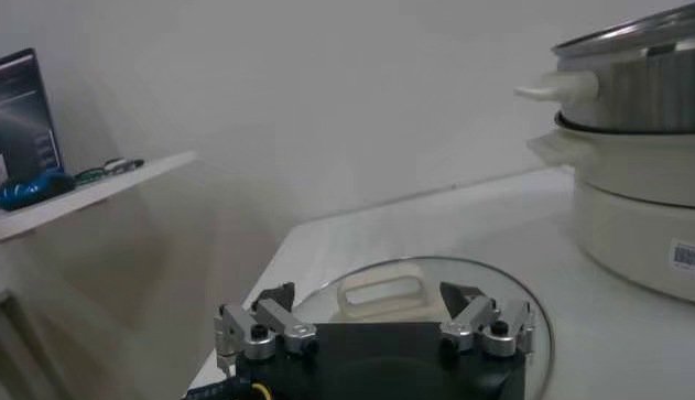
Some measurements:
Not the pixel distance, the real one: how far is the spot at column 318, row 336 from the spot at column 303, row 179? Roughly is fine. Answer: About 0.58 metres
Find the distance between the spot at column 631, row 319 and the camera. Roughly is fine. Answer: About 0.30 metres
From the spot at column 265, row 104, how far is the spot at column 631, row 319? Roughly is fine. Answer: About 0.63 metres
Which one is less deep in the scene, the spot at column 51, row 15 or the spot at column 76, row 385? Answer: The spot at column 51, row 15
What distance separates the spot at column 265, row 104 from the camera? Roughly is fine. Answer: About 0.69 metres
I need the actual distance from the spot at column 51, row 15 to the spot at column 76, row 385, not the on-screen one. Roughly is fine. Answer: About 0.95 metres
